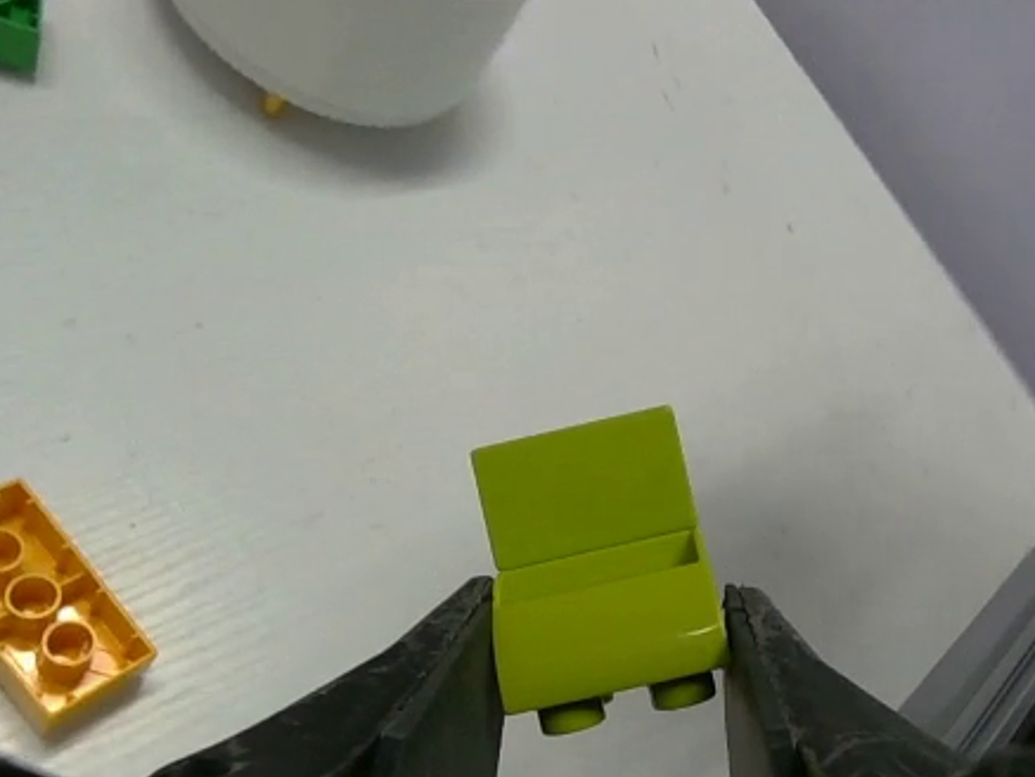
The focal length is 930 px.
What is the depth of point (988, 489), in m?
0.61
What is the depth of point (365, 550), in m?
0.34
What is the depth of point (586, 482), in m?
0.14
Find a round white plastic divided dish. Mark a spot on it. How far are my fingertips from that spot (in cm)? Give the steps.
Where the fingertips would meet: pixel (616, 606), depth ≈ 14.9 cm
Round white plastic divided dish: pixel (370, 24), depth ≈ 35.1 cm
Forward = object depth - fingertip depth = 35.1 - 14.9 = 20.2 cm
Right of the fingertips ≈ -10.1 cm
Down from the fingertips ≈ -19.8 cm
Straight-line distance = sqrt(forward^2 + right^2 + down^2) = sqrt(20.2^2 + (-10.1)^2 + (-19.8)^2) = 30.0 cm
